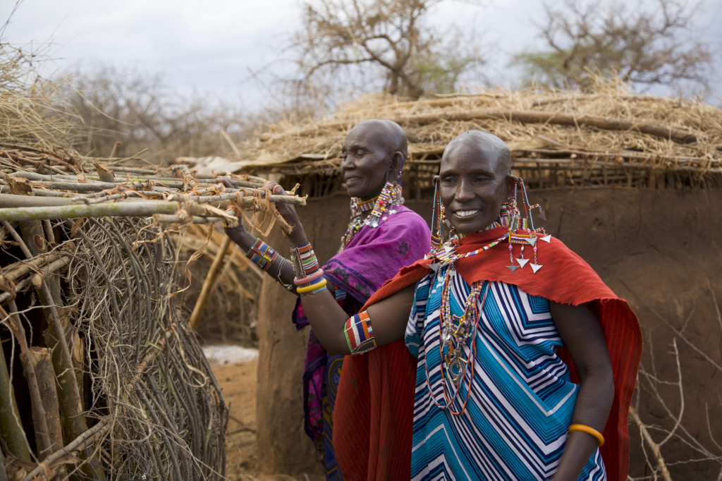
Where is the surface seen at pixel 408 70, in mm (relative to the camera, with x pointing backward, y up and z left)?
(-9688, 2866, -801)

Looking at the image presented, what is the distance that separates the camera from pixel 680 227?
4.09 metres

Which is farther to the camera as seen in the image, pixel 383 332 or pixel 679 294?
pixel 679 294

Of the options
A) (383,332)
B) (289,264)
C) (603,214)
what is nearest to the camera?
(383,332)

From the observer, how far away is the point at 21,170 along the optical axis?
223cm

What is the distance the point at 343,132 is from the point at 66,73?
190 centimetres

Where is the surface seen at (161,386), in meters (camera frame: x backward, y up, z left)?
(-2.54, -0.65, 0.88)

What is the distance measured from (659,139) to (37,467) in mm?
4158

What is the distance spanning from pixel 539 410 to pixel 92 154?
10.6m

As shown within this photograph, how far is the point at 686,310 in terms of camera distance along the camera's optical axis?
3973 millimetres

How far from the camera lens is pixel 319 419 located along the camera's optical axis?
2.76 m

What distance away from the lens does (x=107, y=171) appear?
88.6 inches

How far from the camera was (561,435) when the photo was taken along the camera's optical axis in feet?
5.66

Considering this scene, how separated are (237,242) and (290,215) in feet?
1.32

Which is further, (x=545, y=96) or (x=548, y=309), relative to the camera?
(x=545, y=96)

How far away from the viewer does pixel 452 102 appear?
496 cm

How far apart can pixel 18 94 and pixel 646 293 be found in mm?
4031

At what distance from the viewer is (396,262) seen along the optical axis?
245 cm

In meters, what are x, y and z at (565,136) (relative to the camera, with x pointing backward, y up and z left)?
(-3.96, 0.72, -1.41)

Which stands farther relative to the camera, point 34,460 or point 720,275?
point 720,275

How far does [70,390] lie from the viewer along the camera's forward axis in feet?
6.73

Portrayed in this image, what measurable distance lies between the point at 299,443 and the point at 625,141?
321 centimetres

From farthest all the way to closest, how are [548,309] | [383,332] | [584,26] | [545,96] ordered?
[584,26] → [545,96] → [383,332] → [548,309]
